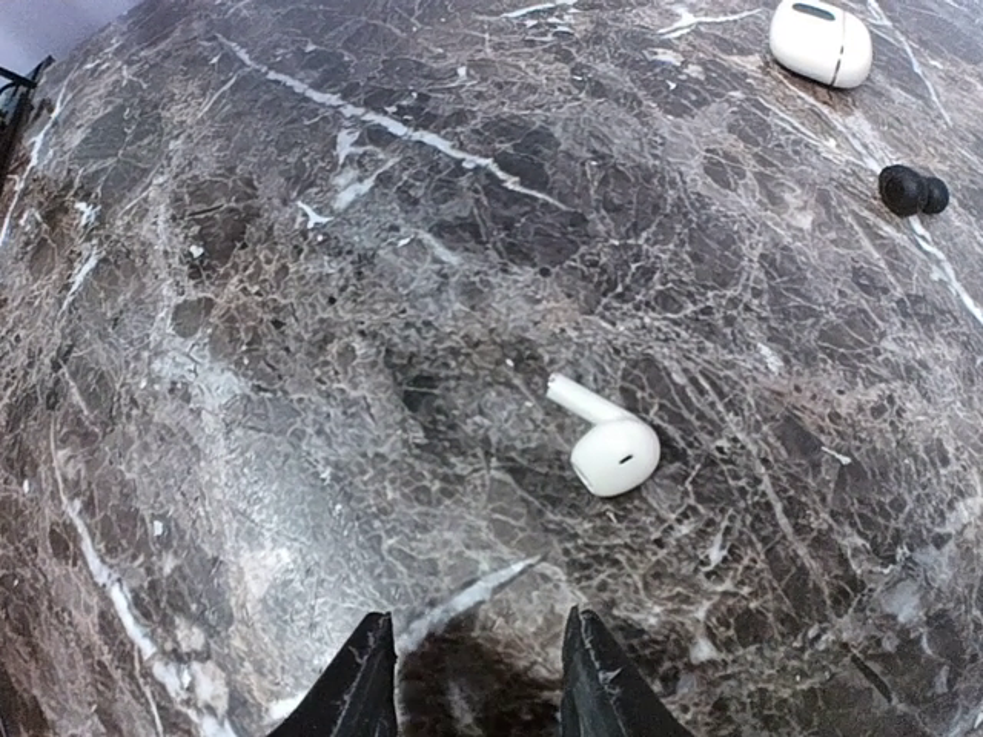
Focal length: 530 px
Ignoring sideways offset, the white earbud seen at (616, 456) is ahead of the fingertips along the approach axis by twenty-one millimetres.
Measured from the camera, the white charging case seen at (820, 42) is one hundred forty-four millimetres away.
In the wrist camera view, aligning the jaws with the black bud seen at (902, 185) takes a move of one hundred thirty-three millimetres right and eighty-eight millimetres up.
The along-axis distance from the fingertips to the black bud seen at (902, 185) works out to seventy-two millimetres.
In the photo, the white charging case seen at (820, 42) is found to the right of the gripper.
